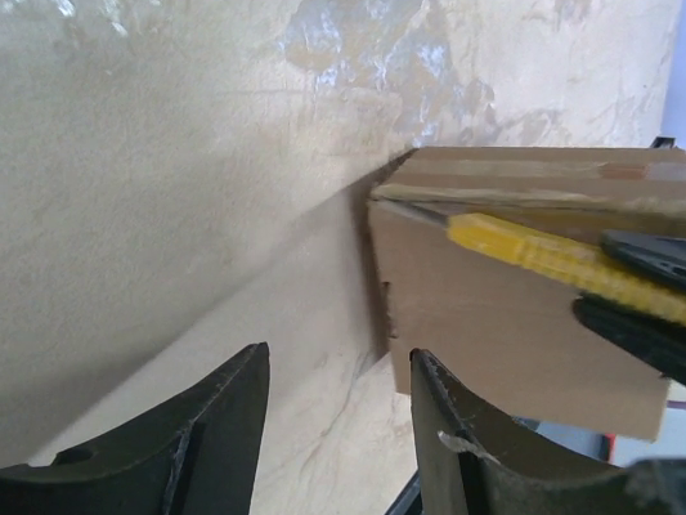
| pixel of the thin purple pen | Thin purple pen not found. |
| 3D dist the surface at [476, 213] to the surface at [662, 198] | 5.6 cm. |
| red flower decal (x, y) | Not found. |
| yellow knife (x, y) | [551, 258] |
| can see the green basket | No. |
